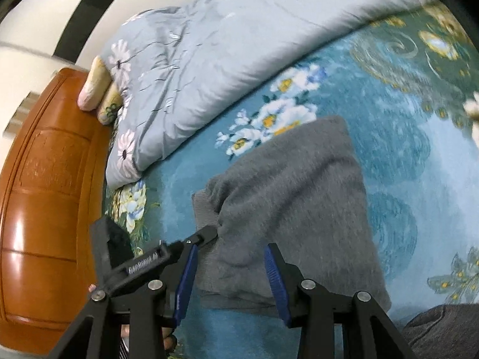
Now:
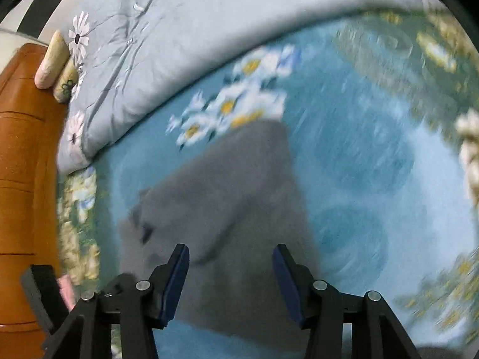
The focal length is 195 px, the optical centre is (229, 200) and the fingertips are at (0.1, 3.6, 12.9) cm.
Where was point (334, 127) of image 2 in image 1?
[359, 128]
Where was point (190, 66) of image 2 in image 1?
[232, 88]
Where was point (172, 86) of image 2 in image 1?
[218, 105]
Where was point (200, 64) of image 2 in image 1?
[241, 85]
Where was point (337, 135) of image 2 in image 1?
[363, 134]
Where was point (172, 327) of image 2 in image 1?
[214, 325]
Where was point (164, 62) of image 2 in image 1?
[209, 85]
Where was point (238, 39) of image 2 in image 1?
[271, 62]
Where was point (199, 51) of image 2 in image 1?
[239, 74]
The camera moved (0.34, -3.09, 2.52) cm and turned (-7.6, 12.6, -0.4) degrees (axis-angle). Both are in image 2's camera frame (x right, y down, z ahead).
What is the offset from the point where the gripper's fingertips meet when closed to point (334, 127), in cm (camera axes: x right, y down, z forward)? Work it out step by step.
Match in image 1: (359, 128)
Lens distortion: too large to triangulate
Estimated depth ~ 15.7 cm
Right of the camera ~ 10.0 cm
Down from the camera ~ -6.9 cm
Offset = (right, down, depth) - fingertips = (10.0, -6.9, 15.7) - (0.1, 3.6, 12.9) = (9.9, -10.5, 2.8) cm
Would the fingertips close on that exact spot? no
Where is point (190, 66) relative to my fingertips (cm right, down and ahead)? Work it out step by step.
Match in image 1: (232, 88)
Lens distortion: too large to triangulate
Estimated depth ~ 21.1 cm
Right of the camera ~ -5.2 cm
Down from the camera ~ -17.7 cm
Offset = (right, down, depth) - fingertips = (-5.2, -17.7, 21.1) - (0.1, 3.6, 12.9) = (-5.3, -21.3, 8.2) cm
Would the fingertips close on that exact spot? no
